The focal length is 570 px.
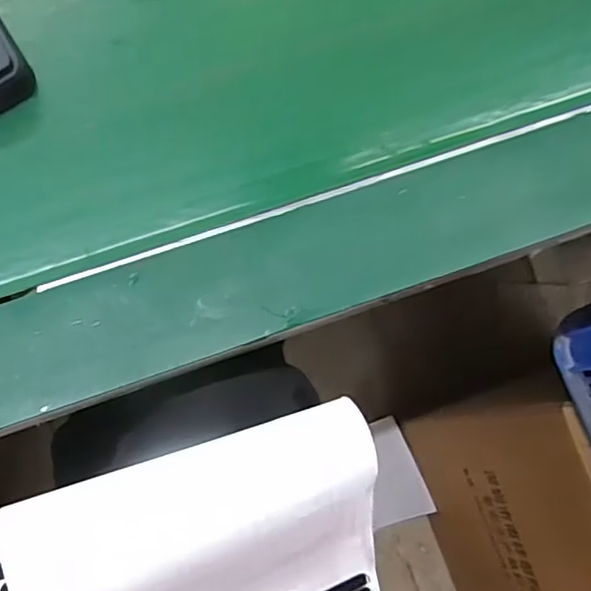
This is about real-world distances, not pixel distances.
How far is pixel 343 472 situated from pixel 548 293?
1.01m

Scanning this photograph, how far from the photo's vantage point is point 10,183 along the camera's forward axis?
0.26 metres

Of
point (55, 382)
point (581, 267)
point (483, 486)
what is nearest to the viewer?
point (55, 382)

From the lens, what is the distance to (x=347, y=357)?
110.4 cm

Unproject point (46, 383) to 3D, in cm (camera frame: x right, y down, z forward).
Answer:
(-10.8, 3.8, 22.7)

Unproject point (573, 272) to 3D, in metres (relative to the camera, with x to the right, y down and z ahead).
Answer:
(0.458, -0.024, 1.167)

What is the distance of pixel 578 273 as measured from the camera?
1.16 meters

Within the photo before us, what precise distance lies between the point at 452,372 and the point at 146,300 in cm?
88.1

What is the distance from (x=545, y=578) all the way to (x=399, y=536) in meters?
0.29

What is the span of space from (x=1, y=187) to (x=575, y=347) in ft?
1.92

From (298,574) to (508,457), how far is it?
573 mm

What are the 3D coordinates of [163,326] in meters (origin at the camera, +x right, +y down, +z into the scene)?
(-0.059, 0.015, 0.244)

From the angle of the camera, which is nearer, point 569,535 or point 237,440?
point 237,440

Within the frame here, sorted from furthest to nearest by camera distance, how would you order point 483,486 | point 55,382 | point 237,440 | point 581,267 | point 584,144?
point 581,267 > point 483,486 > point 584,144 > point 237,440 > point 55,382

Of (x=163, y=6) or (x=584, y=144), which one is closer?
(x=163, y=6)

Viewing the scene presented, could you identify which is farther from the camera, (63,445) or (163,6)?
(63,445)

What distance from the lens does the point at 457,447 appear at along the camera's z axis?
0.88 meters

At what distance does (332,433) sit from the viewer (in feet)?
0.85

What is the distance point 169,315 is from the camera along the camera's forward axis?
247 millimetres

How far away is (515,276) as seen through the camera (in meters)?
1.18

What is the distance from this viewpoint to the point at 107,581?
0.718 ft

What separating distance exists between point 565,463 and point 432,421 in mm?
258

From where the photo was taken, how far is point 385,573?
102.2 cm
